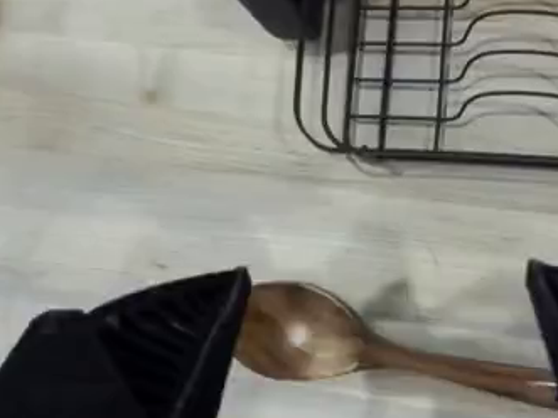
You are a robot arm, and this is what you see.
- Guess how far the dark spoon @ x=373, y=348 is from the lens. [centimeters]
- 41.0 cm
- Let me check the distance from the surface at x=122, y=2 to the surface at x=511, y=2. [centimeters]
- 30.1 cm
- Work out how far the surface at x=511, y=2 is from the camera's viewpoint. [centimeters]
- 43.5 cm
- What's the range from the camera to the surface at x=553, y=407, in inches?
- 14.9 in
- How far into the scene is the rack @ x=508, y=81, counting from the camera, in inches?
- 16.9 in
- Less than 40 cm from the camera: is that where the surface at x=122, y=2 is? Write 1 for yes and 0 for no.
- 0
